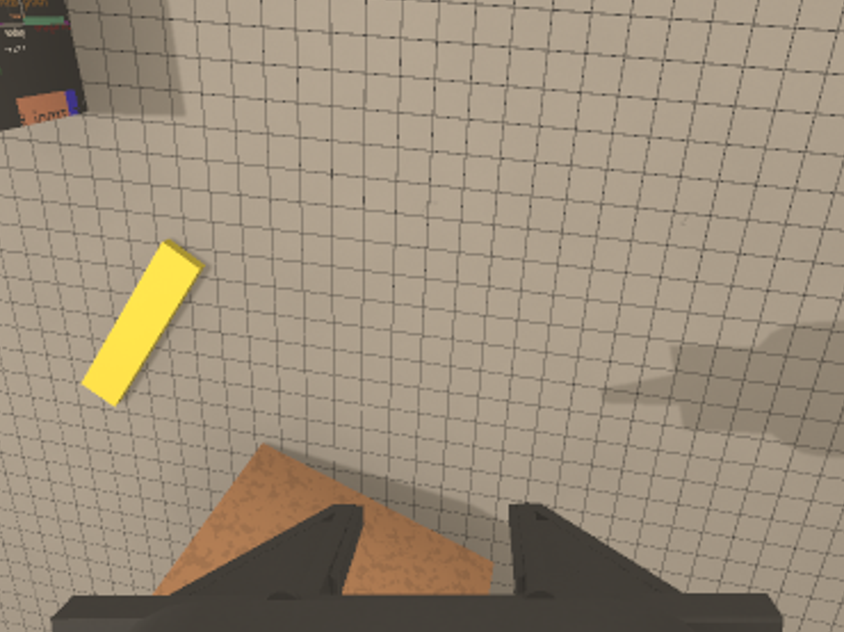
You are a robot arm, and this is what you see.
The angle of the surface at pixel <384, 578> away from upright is 0 degrees.
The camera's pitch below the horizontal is 61 degrees.
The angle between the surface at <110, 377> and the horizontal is 0 degrees.
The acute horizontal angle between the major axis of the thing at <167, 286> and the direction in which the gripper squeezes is 52 degrees.
